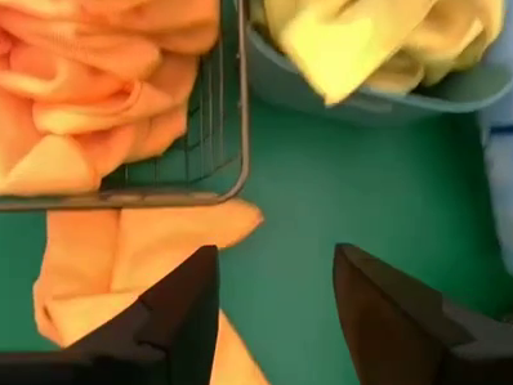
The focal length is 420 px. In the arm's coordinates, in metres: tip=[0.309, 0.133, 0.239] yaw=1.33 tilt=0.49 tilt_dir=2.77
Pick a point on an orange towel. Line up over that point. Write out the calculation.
Orange towel: pixel (125, 272)
Spot straight below the gripper: (226, 259)
Gap right in the picture ≈ -0.078 m
Gap up in the picture ≈ -0.009 m
Picture right, in the arm's axes = (cos(yaw), sin(yaw)) = (cos(1.33), sin(1.33)) = (0.238, 0.971)
Picture up, in the arm's axes = (-sin(yaw), cos(yaw)) = (-0.971, 0.238)
Move = gap right · picture right + gap up · picture up = -0.078 · (0.238, 0.971) + (-0.009) · (-0.971, 0.238) = (-0.010, -0.078) m
Goal = tip + move = (0.309, 0.133) + (-0.010, -0.078) = (0.299, 0.055) m
Distance to move = √((-0.010)² + (-0.078)²) = 0.079 m
Lined up to begin with (within 0.02 m)? 0.079 ≥ 0.02, so no
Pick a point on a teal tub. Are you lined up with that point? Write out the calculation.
Teal tub: pixel (378, 92)
Spot straight below the gripper: (226, 259)
Gap right in the picture ≈ 0.093 m
Gap up in the picture ≈ 0.109 m
Picture right, in the arm's axes = (cos(yaw), sin(yaw)) = (cos(1.33), sin(1.33)) = (0.238, 0.971)
Picture up, in the arm's axes = (-sin(yaw), cos(yaw)) = (-0.971, 0.238)
Move = gap right · picture right + gap up · picture up = 0.093 · (0.238, 0.971) + 0.109 · (-0.971, 0.238) = (-0.084, 0.116) m
Goal = tip + move = (0.309, 0.133) + (-0.084, 0.116) = (0.225, 0.249) m
Distance to move = √((-0.084)² + 0.116²) = 0.143 m
Lined up (within 0.02 m)? 0.143 ≥ 0.02, so no
